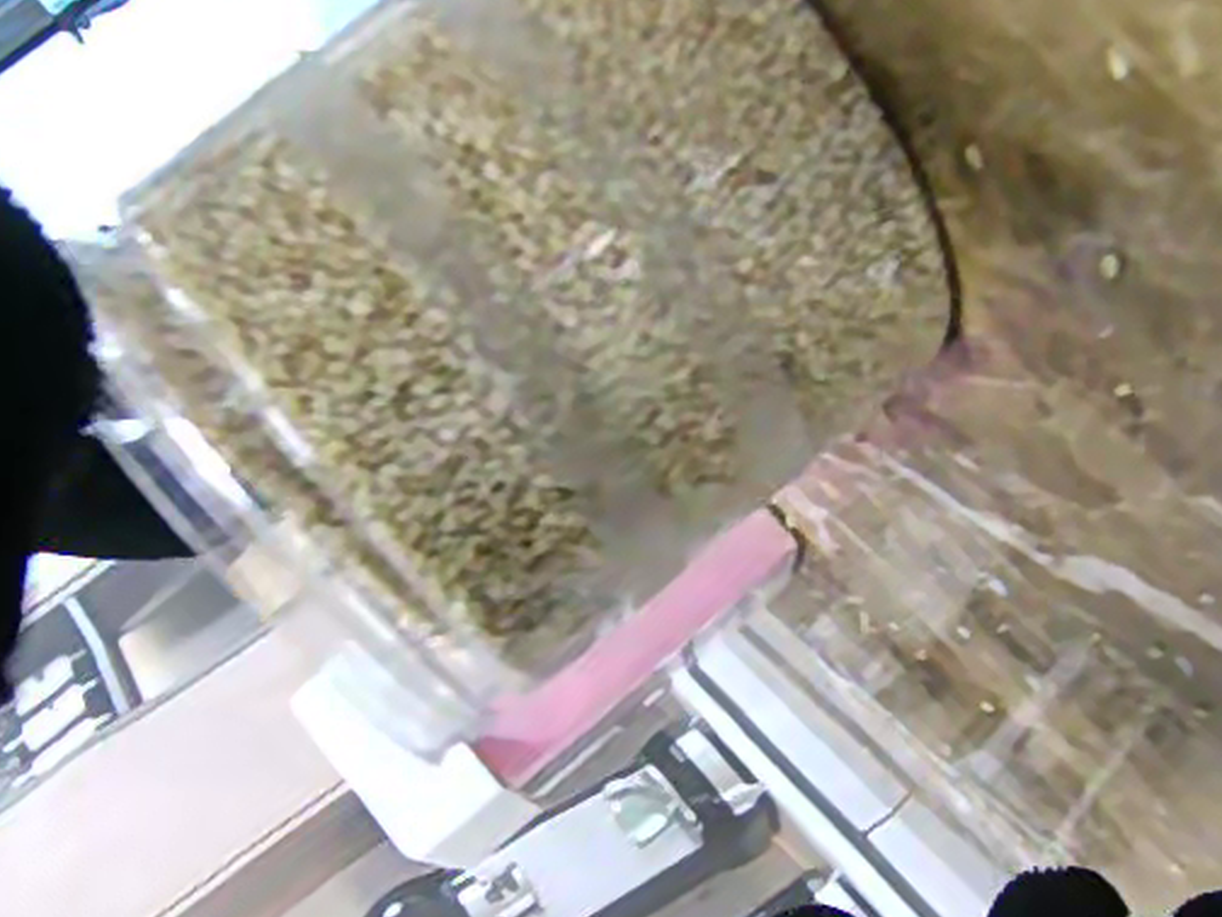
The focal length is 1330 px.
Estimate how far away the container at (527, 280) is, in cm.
14.9
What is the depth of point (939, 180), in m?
0.152
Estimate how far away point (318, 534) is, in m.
0.138
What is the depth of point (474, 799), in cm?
37.7
